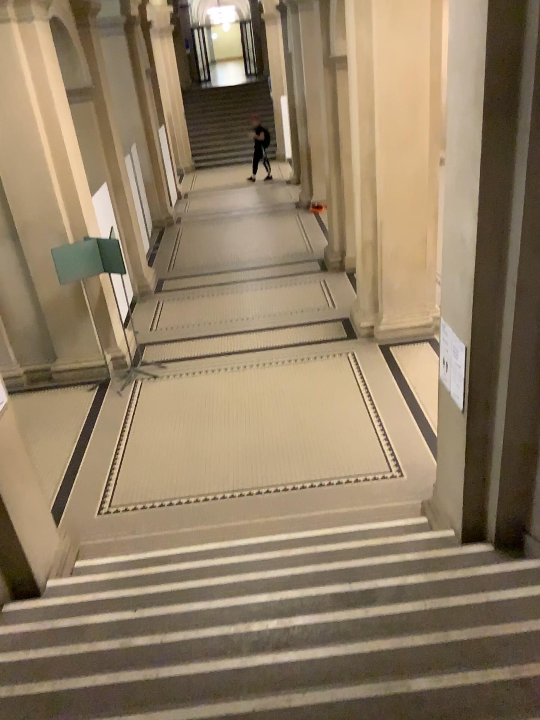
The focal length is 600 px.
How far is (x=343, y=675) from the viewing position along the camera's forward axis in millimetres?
2631

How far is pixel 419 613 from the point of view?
310 cm

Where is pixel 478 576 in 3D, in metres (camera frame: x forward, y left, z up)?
(3.50, -1.23, -1.31)

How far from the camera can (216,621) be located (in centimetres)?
331

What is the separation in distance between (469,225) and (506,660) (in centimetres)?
214

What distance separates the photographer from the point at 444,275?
11.8ft

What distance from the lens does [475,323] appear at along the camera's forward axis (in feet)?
11.2

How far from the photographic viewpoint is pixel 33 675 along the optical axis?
2.94 metres

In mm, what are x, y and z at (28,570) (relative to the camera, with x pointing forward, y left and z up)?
(3977, 1600, -1455)

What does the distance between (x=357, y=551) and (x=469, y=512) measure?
0.82 metres

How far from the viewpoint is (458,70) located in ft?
9.64

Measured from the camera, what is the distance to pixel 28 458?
419 centimetres

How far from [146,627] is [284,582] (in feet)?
2.88

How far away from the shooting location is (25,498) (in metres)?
3.95

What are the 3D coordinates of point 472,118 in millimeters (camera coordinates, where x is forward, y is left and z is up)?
(2969, -1012, 1162)

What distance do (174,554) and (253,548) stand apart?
601mm
